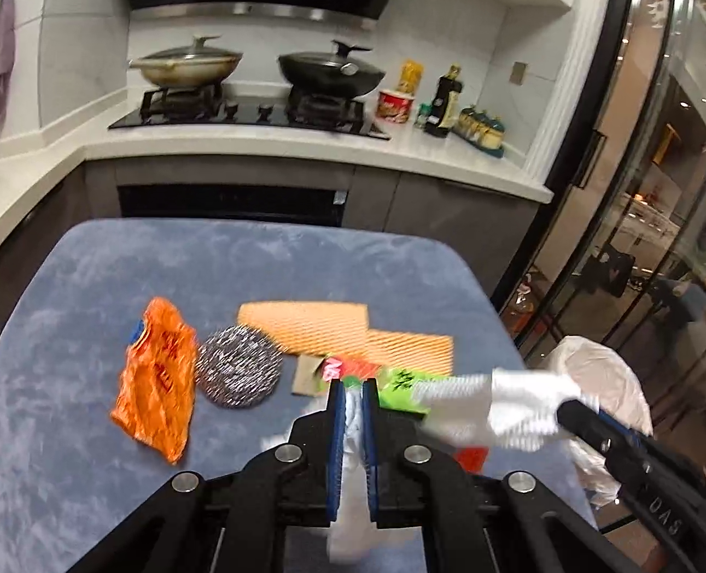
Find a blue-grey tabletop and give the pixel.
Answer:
(52, 438)

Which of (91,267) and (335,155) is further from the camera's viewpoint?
(335,155)

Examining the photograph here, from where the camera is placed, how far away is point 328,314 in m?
0.347

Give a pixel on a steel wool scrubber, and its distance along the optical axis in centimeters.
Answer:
[239, 367], 27.5 centimeters

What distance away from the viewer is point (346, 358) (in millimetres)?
296

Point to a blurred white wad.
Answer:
(506, 400)

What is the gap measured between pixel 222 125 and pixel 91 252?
47.6 centimetres

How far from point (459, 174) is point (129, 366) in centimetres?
83.8

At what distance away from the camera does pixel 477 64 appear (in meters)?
1.123

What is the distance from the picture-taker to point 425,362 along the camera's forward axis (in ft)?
1.117

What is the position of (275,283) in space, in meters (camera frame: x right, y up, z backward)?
(-0.097, 0.004, -0.414)

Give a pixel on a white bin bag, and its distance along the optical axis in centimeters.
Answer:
(610, 378), 46.9 centimeters

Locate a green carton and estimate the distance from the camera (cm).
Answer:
[402,383], 29.5 cm

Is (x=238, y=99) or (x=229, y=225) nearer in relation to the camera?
(x=229, y=225)

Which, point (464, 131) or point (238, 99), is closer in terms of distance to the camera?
point (238, 99)

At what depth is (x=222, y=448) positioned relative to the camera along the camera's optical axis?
0.242 m

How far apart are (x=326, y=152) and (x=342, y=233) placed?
287mm

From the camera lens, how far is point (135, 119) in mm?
680

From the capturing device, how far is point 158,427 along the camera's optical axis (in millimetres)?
195

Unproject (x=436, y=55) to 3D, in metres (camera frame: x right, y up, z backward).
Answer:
(0.325, 0.918, -1.079)

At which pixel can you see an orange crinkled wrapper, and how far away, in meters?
(158, 378), 0.221 meters

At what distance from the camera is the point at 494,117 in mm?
1042

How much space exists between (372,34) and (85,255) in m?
1.172
